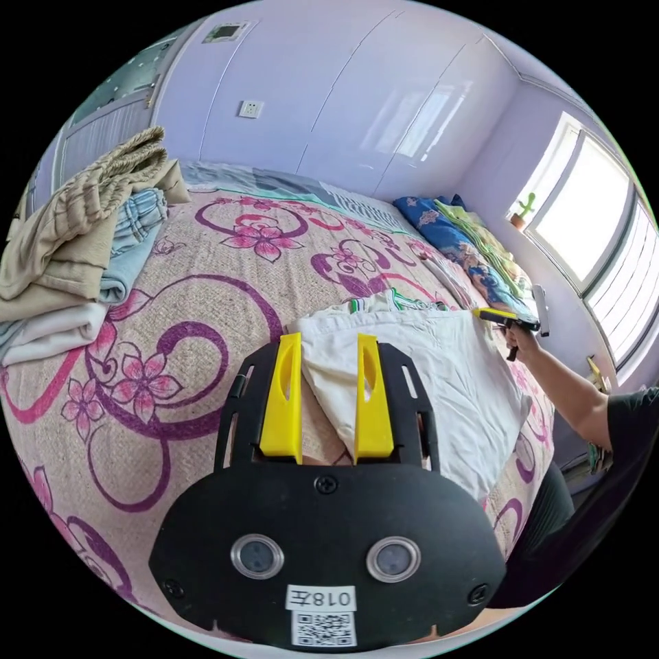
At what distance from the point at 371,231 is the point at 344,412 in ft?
2.71

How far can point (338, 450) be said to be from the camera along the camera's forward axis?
0.713ft

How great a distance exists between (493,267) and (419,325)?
3.548 ft

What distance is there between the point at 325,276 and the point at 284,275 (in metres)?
0.10

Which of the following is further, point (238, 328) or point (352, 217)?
point (352, 217)

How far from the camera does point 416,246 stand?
93.3 centimetres

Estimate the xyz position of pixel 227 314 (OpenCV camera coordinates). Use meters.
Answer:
(-0.160, -0.033, 0.269)

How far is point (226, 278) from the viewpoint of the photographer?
0.31m

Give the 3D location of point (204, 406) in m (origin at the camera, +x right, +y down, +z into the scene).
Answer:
(-0.147, 0.081, 0.185)

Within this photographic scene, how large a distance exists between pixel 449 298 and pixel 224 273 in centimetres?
75.2

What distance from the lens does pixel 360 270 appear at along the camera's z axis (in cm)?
49.2

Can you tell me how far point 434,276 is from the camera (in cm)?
74.9

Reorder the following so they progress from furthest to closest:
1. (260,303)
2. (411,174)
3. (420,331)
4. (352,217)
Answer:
(411,174) → (352,217) → (420,331) → (260,303)

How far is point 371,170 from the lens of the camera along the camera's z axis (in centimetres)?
126.3

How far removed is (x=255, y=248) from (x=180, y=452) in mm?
400

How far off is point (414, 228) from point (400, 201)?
1.371 feet

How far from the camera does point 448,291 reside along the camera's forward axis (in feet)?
2.36

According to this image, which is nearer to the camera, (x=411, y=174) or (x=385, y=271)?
(x=385, y=271)

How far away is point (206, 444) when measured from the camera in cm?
16.2

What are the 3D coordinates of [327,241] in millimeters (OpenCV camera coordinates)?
(-15, -273, 526)

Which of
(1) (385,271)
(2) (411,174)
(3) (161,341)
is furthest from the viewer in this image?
(2) (411,174)

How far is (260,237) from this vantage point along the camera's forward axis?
421 millimetres

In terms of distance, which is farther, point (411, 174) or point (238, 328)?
point (411, 174)
